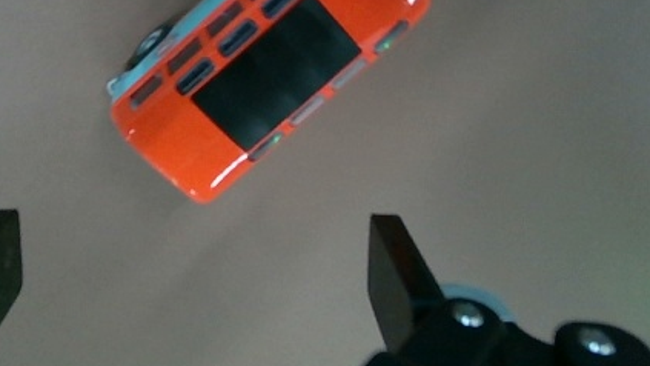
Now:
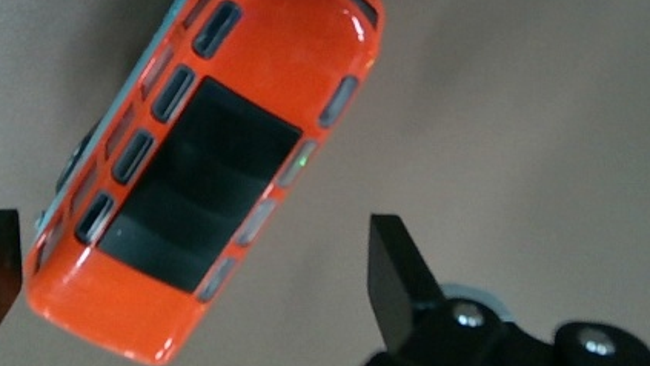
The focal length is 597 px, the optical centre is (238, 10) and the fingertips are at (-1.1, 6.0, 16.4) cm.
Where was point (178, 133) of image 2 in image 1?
[278, 28]
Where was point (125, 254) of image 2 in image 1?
[210, 109]
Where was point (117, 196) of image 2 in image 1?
[218, 64]
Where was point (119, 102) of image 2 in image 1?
out of view
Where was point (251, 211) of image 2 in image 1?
[306, 101]
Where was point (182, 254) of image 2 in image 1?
[251, 120]
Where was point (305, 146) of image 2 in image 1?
[358, 63]
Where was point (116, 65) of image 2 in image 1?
out of view
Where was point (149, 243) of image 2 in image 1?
[231, 106]
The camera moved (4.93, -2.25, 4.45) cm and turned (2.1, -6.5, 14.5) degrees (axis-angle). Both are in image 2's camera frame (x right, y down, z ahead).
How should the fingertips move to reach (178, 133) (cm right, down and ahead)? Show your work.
Same point in image 1: (278, 28)
Lens distortion: small
With the camera's turn undone = (278, 28) rotated by (-2.1, 6.5, -14.5) degrees = (352, 31)
Disparity in x = 352 − 178 = 174 px
Pixels from centre = 352 − 238 = 114 px
Depth = (focal length × move right − pixels from centre × move ahead) / disparity = (597 × 4.93 − 114 × 4.45) / 174 = (2943.21 − 507.3) / 174 = 2435.91 / 174 = 14.0 cm
Right of the camera = (x − centre x) × depth / focal length = (178 − 238) × 14.0 / 597 = -1.4 cm
Down from the camera = (y − centre y) × depth / focal length = (133 − 10) × 14.0 / 597 = 2.9 cm
Offset = (right, down, depth) − fingertips = (-1.4, 2.9, 14.0) − (-1.1, 6.0, 16.4) = (-0.3, -3.1, -2.4) cm
Between the fingers? no
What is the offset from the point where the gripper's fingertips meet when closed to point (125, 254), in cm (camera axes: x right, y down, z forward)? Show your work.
Same point in image 1: (210, 109)
Lens distortion: small
With the camera's turn undone = (210, 109) rotated by (-2.1, 6.5, -14.5) degrees = (306, 127)
Disparity in x = 306 − 125 = 181 px
Pixels from centre = 306 − 238 = 68 px
Depth = (focal length × move right − pixels from centre × move ahead) / disparity = (597 × 4.93 − 68 × 4.45) / 181 = (2943.21 − 302.6) / 181 = 2640.61 / 181 = 14.6 cm
Right of the camera = (x − centre x) × depth / focal length = (125 − 238) × 14.6 / 597 = -2.8 cm
Down from the camera = (y − centre y) × depth / focal length = (254 − 10) × 14.6 / 597 = 6.0 cm
Offset = (right, down, depth) − fingertips = (-2.8, 6.0, 14.6) − (-1.1, 6.0, 16.4) = (-1.7, 0.0, -1.8) cm
Between the fingers? yes
